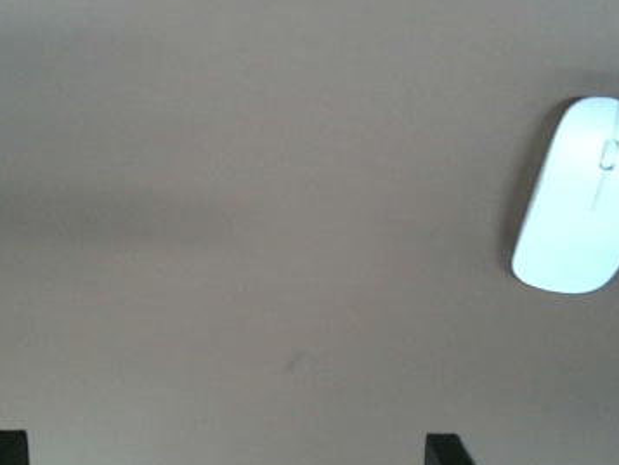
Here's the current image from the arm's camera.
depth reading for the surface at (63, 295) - 0.429 m
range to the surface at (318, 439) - 0.458 m
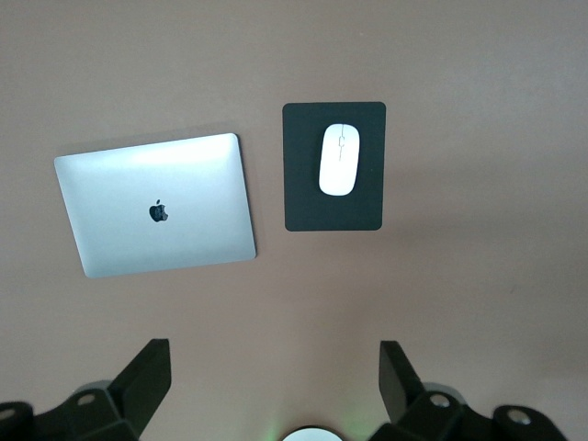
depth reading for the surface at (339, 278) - 0.629 m
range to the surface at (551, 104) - 0.562 m
